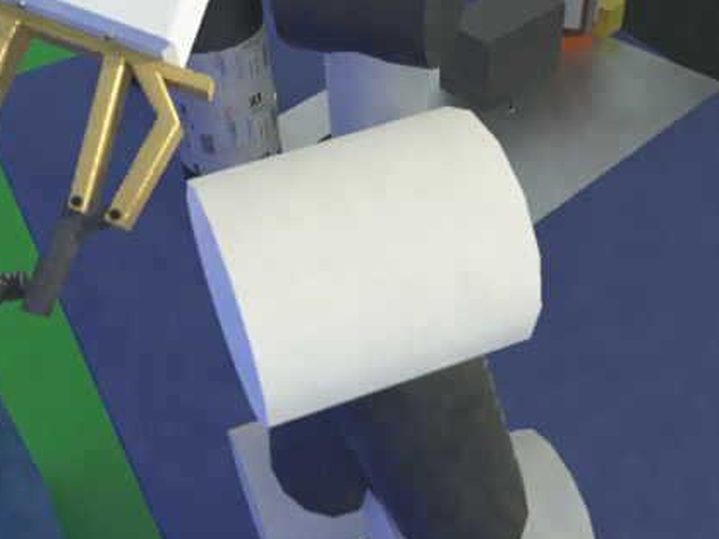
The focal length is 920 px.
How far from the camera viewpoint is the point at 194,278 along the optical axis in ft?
2.431

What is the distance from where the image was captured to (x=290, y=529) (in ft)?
1.353

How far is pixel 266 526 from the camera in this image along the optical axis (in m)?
0.409

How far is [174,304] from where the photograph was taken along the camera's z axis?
72.1cm

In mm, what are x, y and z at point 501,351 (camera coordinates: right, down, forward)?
(103, 59, 670)

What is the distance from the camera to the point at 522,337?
26.2cm

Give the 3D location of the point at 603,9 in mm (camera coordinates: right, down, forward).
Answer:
(243, -259, 950)

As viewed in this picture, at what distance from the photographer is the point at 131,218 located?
0.357m

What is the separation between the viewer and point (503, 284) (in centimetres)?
24.3

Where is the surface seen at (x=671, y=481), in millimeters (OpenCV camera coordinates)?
(196, 134, 584)

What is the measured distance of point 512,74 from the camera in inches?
34.50

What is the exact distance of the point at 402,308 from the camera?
234 mm
